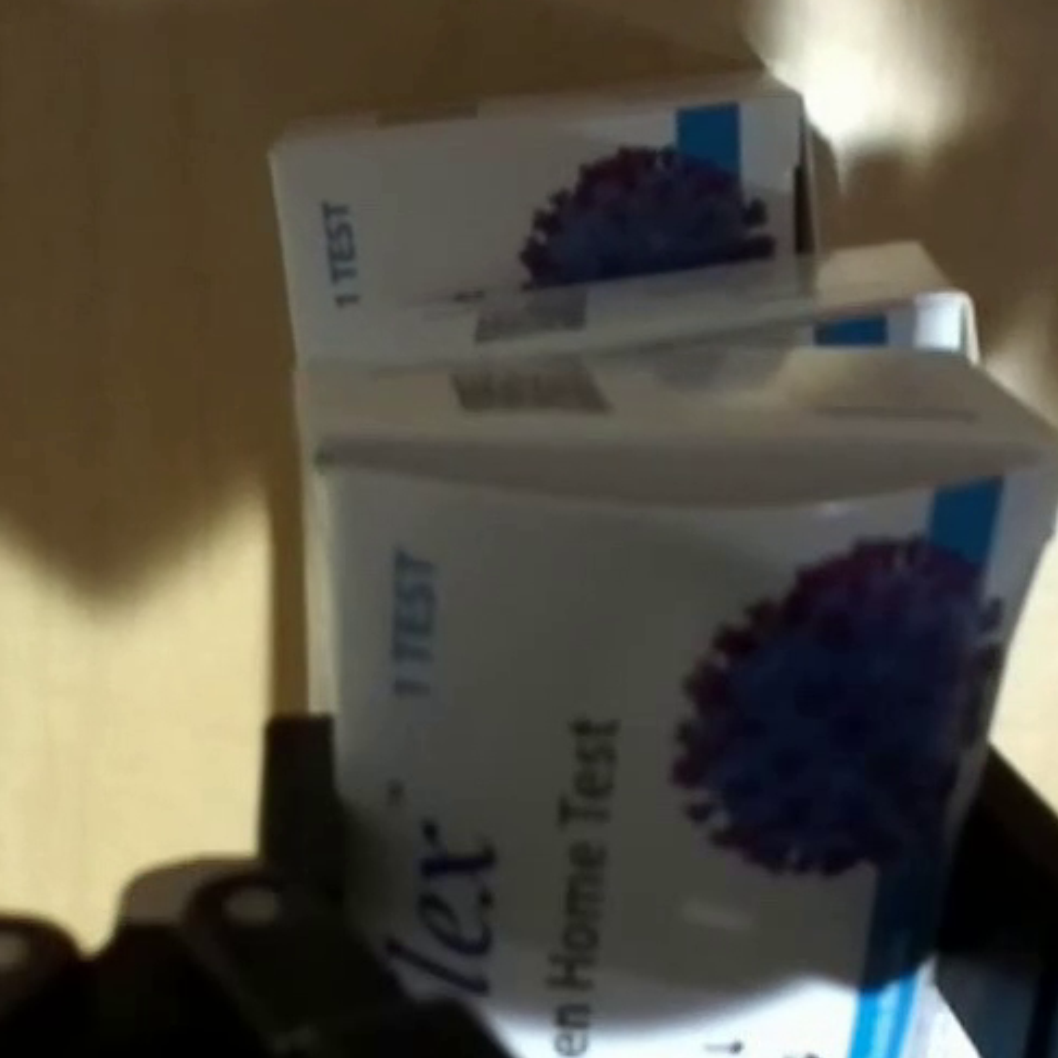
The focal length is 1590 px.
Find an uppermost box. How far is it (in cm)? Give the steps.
Position in the image: (574, 190)
Edge pixels: (283, 247), (812, 182)
Size in the image = sqrt((812 - 283)^2 + (247 - 182)^2) = 533 px
Real size ≈ 6.6 cm
Depth = focal length * real size / size in the image = 1590 * 6.6 / 533 = 19.7 cm
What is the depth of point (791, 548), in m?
0.127
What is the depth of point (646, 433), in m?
0.132
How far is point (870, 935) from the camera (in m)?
0.144
